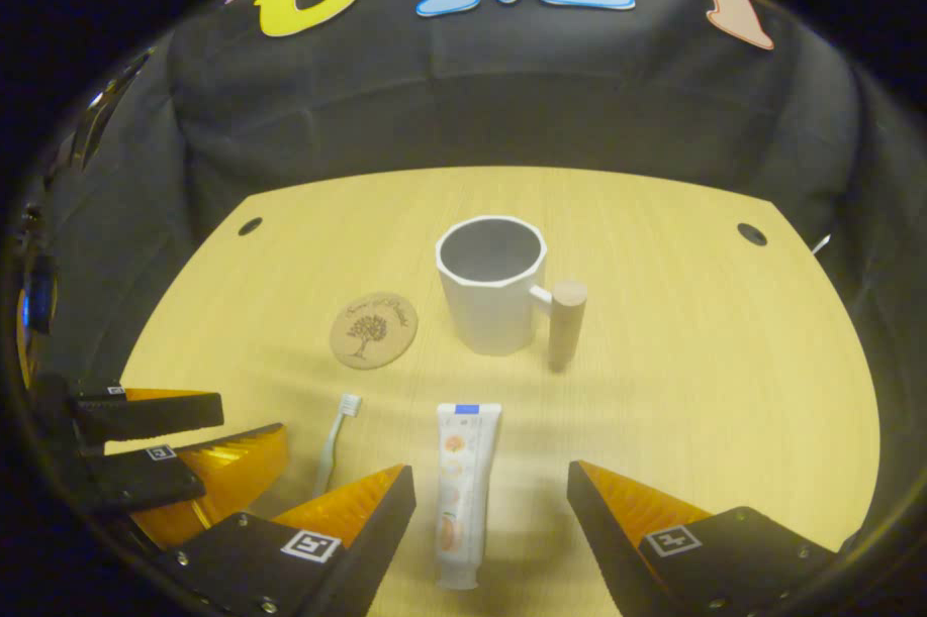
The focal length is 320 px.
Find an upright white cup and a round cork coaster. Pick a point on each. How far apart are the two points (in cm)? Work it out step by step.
Upright white cup: at (492, 286), depth ≈ 19.2 cm
Round cork coaster: at (373, 330), depth ≈ 28.7 cm
Gap in the image plane ≈ 11.6 cm
Depth gap = 28.7 − 19.2 = 9.5 cm
Straight-line distance = √(gap in the image plane² + depth gap²) = √(11.6² + 9.5²) = 15.0 cm
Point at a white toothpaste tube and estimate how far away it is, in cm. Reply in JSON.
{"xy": [463, 490], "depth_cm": 18.6}
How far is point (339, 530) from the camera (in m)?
0.076
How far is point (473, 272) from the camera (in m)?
0.260
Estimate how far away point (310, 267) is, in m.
0.352
